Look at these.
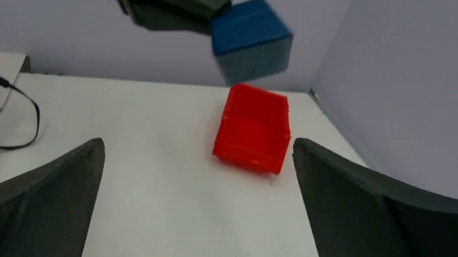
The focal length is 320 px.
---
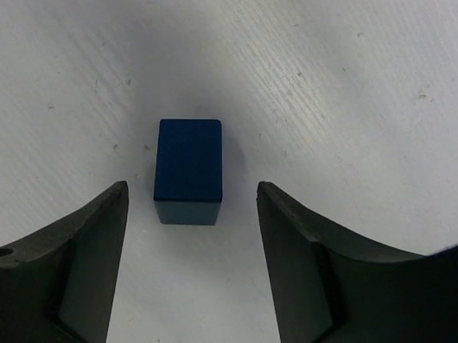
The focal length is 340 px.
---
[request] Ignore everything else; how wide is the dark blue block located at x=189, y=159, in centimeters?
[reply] 2.8 centimeters.
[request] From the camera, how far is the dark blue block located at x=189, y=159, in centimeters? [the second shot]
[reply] 14.4 centimeters.
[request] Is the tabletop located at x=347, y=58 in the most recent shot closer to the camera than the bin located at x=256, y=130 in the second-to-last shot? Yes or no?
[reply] Yes.
